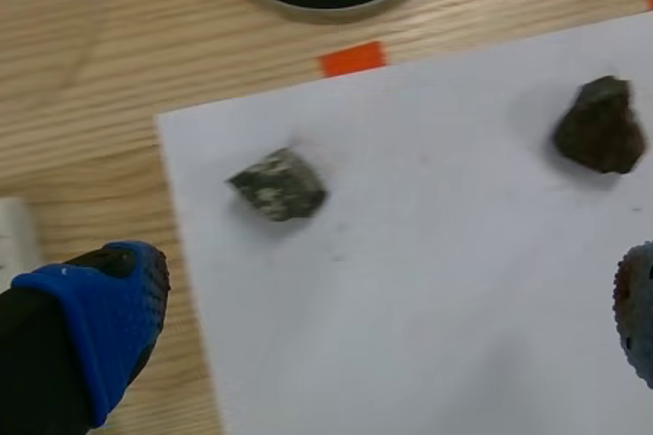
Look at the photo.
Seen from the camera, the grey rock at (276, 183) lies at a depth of 0.159 m.
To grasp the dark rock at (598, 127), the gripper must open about 0.025 m.
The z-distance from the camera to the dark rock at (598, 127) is 0.161 m.
